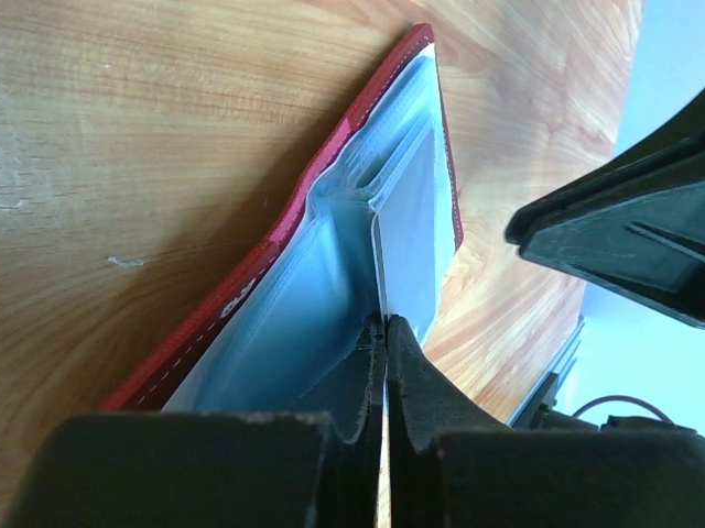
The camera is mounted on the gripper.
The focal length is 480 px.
**Question:** I need to know which of point <698, 233> and point <260, 417> is farther from the camera.
A. point <260, 417>
B. point <698, 233>
**Answer:** B.

**Question:** Can you see whether point <499, 417> or point <126, 252> is farther from the camera?
A. point <499, 417>
B. point <126, 252>
**Answer:** A.

**Question:** Estimate depth: point <26, 354>.
A. 7 inches
B. 3 inches
C. 15 inches
D. 31 inches
**Answer:** B.

